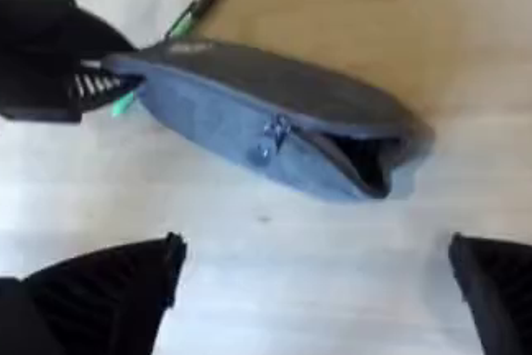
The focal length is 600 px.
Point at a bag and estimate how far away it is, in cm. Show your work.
Position in the image: (255, 91)
Edge pixels: (120, 54), (413, 167)
Size in the image = sqrt((413 - 120)**2 + (167 - 54)**2) = 314 px
True size ~ 21.6 cm
Distance = focal length * true size / size in the image = 600 * 21.6 / 314 = 41.3 cm
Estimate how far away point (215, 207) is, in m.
0.49
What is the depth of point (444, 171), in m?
0.41
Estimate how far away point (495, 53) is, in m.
0.40
